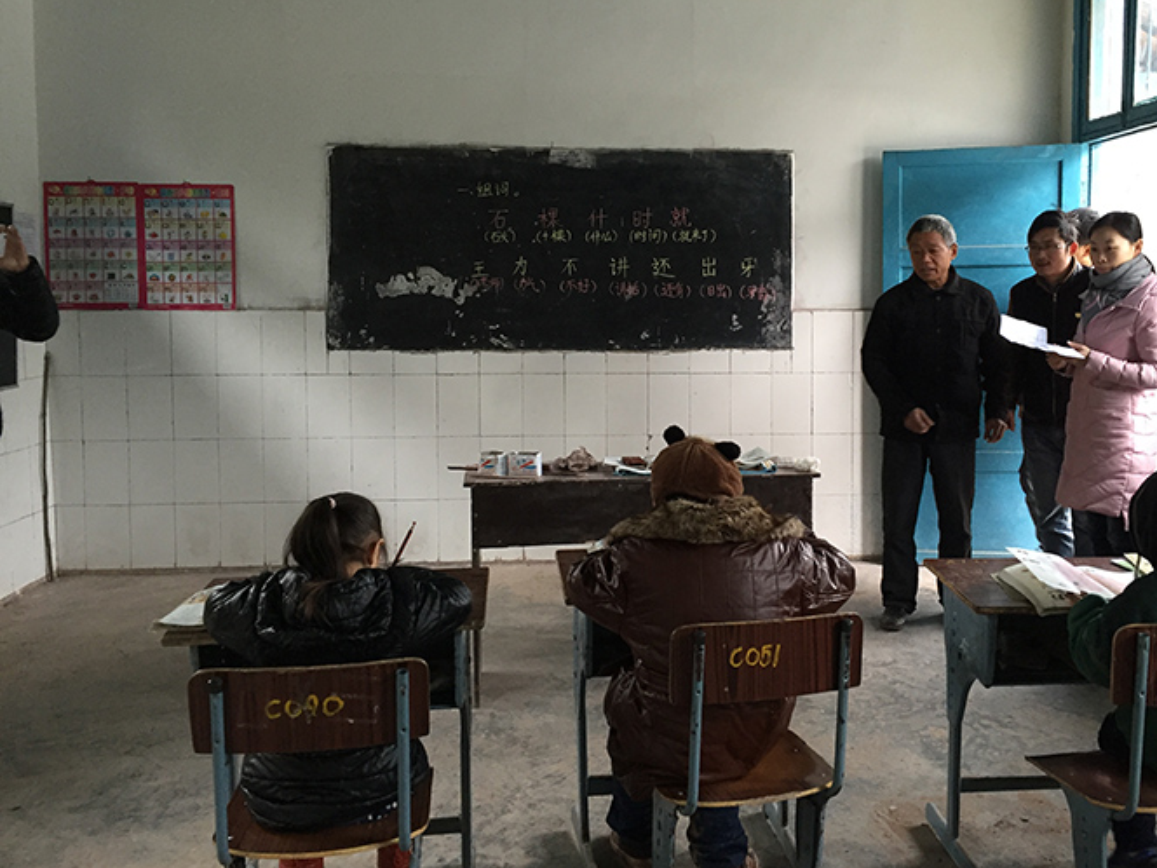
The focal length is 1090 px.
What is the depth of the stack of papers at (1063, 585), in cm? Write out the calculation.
Edges: (993, 574), (1110, 599)
Actual size: about 27.0 cm
Size in the image = sqrt((1110 - 993)^2 + (599 - 574)^2) = 120 px
Depth = focal length * actual size / size in the image = 1090 * 27.0 / 120 = 245.2 cm
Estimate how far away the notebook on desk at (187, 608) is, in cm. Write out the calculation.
Edges: (159, 627), (211, 590)
Actual size: about 13.3 cm
Size in the image = sqrt((211 - 159)^2 + (627 - 590)^2) = 64 px
Depth = focal length * actual size / size in the image = 1090 * 13.3 / 64 = 226.5 cm
